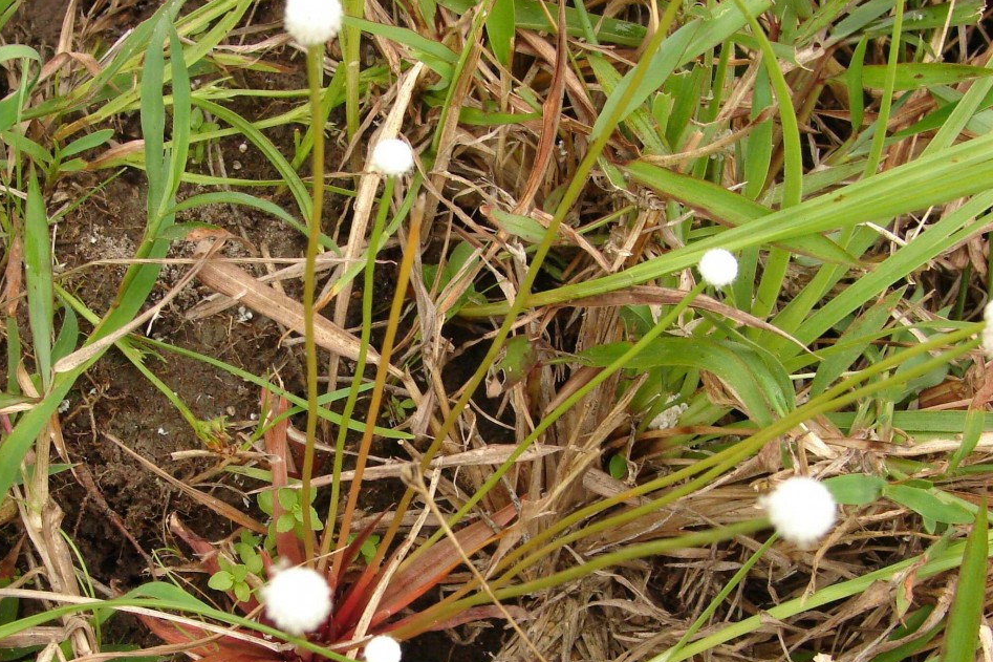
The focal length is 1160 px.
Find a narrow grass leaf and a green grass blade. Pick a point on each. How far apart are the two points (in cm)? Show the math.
Narrow grass leaf: at (728, 207), depth: about 23.0 cm
Green grass blade: at (38, 277), depth: about 23.6 cm
Offset in the image plane: about 13.9 cm
Depth offset = 23.6 - 23.0 = 0.6 cm
Total distance = sqrt(offset in the image plane^2 + depth offset^2) = sqrt(13.9^2 + 0.6^2) = 13.9 cm
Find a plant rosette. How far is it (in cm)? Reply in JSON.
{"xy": [319, 658], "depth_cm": 24.2}
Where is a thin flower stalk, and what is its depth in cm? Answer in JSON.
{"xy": [309, 295], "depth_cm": 19.0}
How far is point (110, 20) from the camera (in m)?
0.275
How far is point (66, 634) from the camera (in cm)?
23.5
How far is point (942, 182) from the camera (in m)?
0.210
